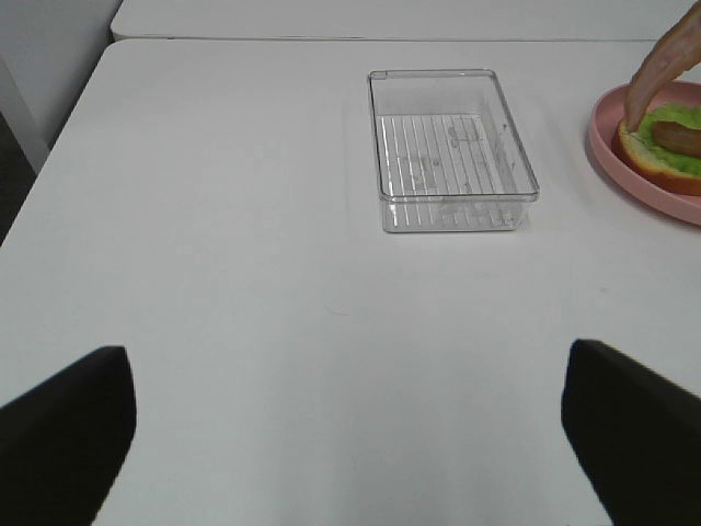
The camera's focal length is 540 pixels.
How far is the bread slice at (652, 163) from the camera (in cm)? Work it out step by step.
Real size ~ 9.1 cm
Endpoints: (614, 135), (694, 194)
Size in pixels = sqrt((694 - 614)**2 + (194 - 135)**2) = 99 px
Depth = focal length * real size / size in pixels = 540 * 9.1 / 99 = 49.6 cm
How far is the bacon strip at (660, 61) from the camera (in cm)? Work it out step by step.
Real size ~ 2.9 cm
Endpoints: (650, 52), (676, 76)
Size in pixels = sqrt((676 - 650)**2 + (76 - 52)**2) = 35 px
Depth = focal length * real size / size in pixels = 540 * 2.9 / 35 = 44.7 cm
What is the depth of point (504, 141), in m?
0.52
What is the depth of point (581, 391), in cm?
11.4
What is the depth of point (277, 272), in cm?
44.7
